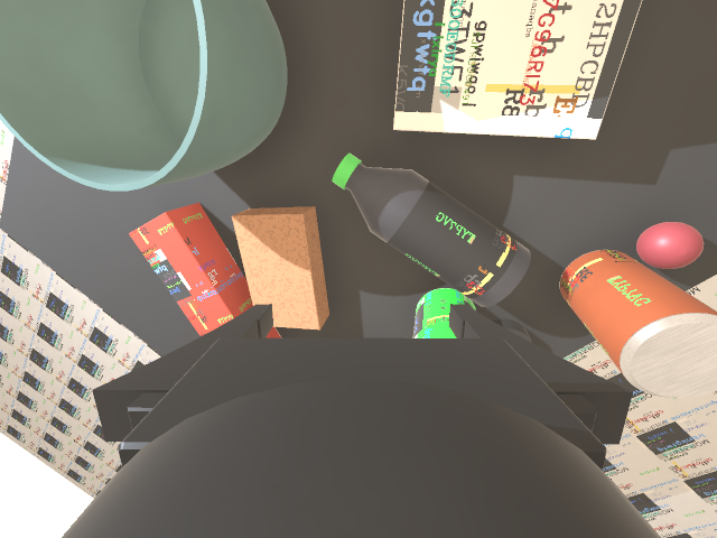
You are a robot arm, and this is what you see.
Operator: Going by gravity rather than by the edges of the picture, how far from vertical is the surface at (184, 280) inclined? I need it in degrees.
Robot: 90°
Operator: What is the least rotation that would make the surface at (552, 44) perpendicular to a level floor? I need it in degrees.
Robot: 90°
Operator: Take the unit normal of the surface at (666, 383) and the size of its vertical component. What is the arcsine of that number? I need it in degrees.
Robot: 90°
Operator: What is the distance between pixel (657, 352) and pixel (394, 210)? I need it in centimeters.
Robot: 20 centimeters
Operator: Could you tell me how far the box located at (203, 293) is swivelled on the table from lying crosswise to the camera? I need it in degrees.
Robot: 64°
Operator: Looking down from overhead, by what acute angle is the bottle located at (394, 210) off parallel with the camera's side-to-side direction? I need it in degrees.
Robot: 31°
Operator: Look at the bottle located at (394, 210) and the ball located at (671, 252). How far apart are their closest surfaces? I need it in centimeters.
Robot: 9 centimeters
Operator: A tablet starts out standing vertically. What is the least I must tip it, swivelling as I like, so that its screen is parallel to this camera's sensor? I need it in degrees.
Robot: 63°
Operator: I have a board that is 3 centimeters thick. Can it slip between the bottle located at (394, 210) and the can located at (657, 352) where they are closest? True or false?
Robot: true
